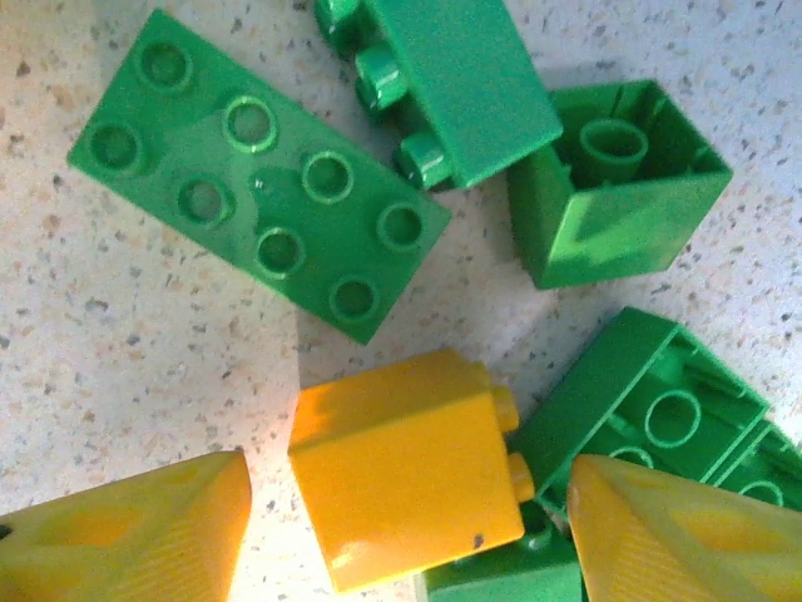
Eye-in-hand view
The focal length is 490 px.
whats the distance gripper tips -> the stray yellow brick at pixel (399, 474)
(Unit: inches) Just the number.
0.2
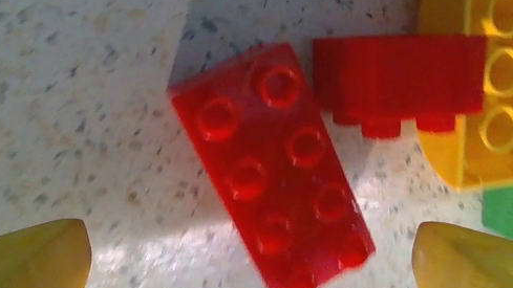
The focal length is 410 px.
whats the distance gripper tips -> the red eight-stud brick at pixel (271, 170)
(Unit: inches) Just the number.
0.7
